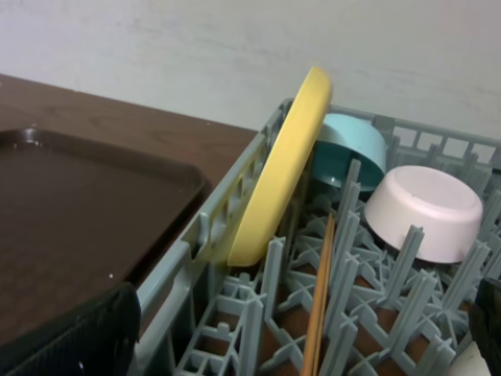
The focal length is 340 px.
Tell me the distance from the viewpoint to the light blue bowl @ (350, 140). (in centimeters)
35.4 centimeters.
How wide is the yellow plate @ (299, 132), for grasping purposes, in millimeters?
24 millimeters.
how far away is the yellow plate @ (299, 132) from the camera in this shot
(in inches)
9.1 inches.
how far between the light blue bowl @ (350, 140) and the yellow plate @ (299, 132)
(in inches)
5.3 inches.
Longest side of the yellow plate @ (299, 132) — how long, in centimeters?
15.9 centimeters.
